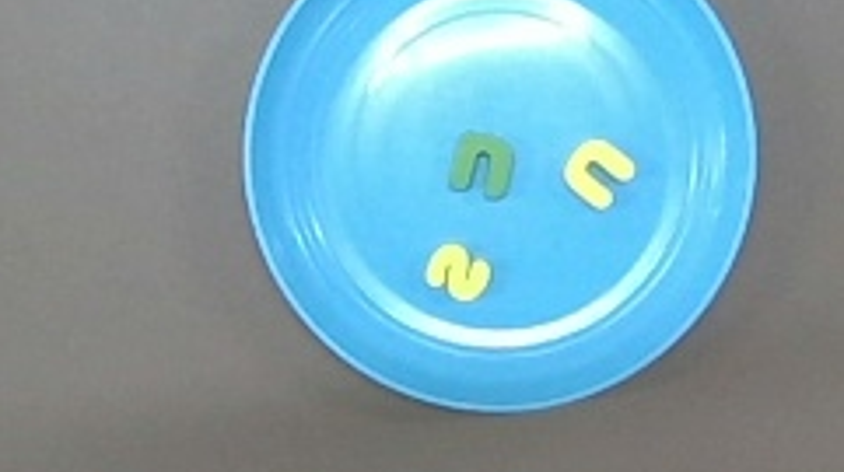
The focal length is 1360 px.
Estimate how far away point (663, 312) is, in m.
0.540
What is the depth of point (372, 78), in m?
0.535
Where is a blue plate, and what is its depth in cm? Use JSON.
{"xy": [502, 124], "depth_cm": 53.9}
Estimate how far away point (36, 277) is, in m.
0.552
